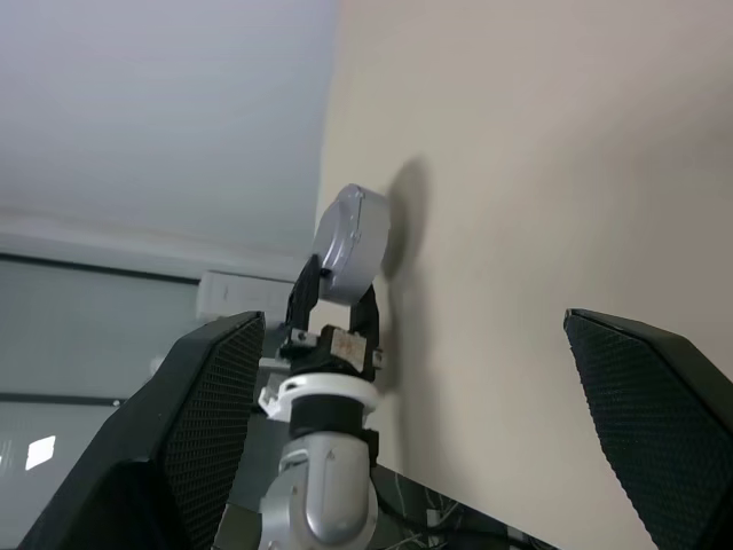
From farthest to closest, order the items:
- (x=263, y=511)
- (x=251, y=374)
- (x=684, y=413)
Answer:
(x=263, y=511) → (x=251, y=374) → (x=684, y=413)

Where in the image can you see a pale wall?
[160,104]

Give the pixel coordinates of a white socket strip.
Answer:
(247, 297)

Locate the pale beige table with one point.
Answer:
(515, 172)

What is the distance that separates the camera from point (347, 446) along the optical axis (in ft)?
0.878

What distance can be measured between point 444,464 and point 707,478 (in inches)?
9.15

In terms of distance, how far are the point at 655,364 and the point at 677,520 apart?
0.073 ft

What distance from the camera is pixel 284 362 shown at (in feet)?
1.010

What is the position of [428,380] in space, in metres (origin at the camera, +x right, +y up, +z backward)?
(0.046, -0.069, -0.306)

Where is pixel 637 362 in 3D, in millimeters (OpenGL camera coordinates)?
(47, -14, -76)

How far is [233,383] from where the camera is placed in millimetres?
81

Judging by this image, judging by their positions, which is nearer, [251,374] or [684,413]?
[684,413]

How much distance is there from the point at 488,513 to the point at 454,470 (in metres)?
0.039

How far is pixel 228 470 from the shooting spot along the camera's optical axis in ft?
0.257

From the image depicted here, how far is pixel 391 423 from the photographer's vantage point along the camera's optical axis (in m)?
0.349

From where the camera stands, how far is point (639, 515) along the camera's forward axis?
0.076 metres

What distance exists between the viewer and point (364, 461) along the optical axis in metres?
0.269

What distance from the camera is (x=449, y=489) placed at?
0.883 feet

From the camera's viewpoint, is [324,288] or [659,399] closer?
[659,399]

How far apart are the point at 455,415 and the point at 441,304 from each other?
7.0 centimetres

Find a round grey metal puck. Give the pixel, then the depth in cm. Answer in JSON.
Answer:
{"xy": [348, 243], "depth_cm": 31.5}
